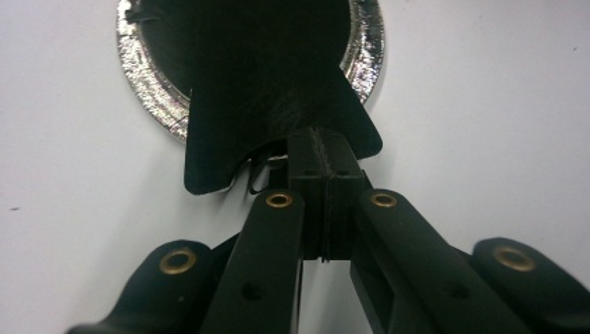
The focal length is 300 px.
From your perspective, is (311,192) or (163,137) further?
(163,137)

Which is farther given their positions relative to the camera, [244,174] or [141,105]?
[141,105]

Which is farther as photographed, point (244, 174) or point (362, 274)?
point (244, 174)

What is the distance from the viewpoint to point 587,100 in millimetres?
125

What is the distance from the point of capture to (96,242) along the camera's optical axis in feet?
0.36

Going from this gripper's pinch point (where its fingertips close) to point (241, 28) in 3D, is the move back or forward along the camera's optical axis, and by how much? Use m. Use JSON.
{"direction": "forward", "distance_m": 0.021}

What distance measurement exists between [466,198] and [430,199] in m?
0.01

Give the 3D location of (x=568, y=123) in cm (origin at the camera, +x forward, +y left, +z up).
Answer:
(12.1, -11.2, 1.8)

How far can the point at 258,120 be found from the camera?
111 millimetres

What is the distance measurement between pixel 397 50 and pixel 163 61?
0.11m

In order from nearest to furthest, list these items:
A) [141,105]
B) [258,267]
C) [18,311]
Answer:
[258,267]
[18,311]
[141,105]

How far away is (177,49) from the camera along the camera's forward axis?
5.09 inches

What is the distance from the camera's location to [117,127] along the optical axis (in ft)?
0.43

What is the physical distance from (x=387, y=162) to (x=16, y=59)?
0.609 ft

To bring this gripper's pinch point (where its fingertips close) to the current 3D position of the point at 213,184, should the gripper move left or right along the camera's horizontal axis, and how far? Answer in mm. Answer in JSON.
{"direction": "left", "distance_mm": 38}

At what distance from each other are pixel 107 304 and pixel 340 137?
0.317 feet

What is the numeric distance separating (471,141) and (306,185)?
0.263 feet

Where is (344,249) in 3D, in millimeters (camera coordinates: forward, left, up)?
(83, -14, -23)

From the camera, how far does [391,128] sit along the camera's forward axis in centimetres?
12.5

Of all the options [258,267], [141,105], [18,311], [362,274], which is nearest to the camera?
[258,267]

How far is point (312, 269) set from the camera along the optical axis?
0.337 ft

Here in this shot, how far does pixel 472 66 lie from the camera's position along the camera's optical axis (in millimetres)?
136

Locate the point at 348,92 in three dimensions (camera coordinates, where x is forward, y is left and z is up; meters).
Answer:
(0.115, -0.021, 0.028)

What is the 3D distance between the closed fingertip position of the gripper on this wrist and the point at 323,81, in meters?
0.04

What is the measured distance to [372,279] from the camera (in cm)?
7.3

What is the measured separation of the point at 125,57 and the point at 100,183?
0.06 meters

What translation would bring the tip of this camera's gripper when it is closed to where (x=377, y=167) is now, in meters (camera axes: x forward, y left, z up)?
(0.003, -0.021, 0.006)
